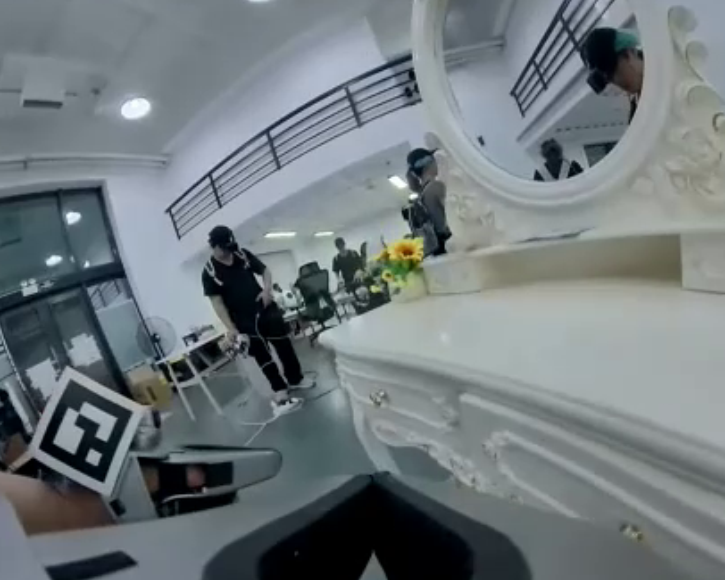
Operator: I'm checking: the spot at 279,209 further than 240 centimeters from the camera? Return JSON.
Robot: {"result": true}
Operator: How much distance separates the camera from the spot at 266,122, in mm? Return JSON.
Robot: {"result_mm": 4341}
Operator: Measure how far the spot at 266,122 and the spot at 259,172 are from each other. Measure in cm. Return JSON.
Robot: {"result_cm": 87.4}
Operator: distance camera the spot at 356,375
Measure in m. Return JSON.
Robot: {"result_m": 0.523}
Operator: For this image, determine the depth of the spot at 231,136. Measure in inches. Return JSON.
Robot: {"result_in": 181.4}
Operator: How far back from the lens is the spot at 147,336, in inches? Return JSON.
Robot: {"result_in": 168.6}
